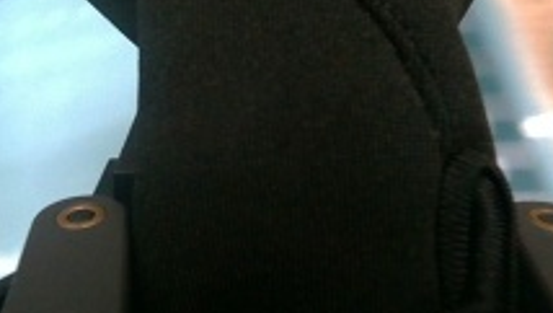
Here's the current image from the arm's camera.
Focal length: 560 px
Checking the surface at x=83, y=58 against the surface at x=233, y=280, the one with less depth is the surface at x=233, y=280.
Of the surface at x=502, y=97 and the surface at x=52, y=86, the shallower in depth is the surface at x=502, y=97.
The distance of the surface at x=502, y=97 from the surface at x=285, y=311 is about 5 inches.
